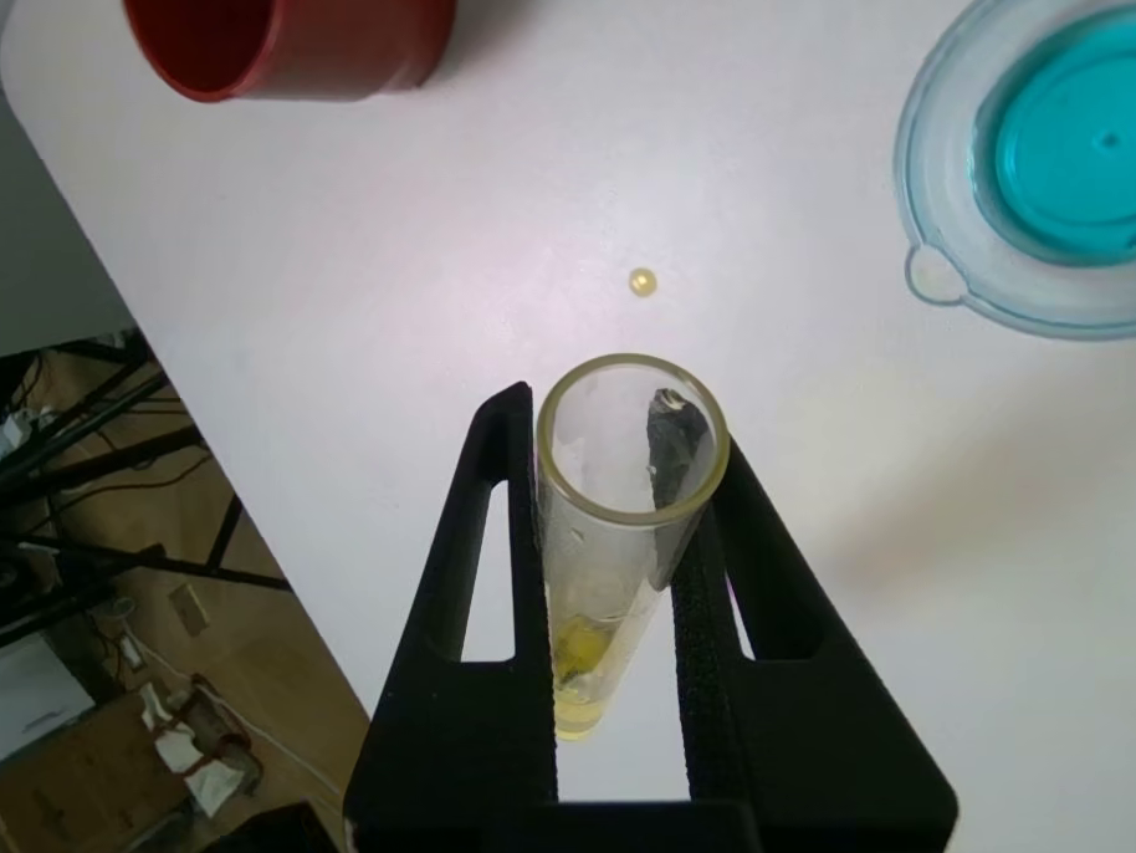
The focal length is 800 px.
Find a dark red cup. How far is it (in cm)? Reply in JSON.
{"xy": [342, 51], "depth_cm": 26.3}
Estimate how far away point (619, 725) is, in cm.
36.3
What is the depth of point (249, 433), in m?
0.45
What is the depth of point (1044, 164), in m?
0.22
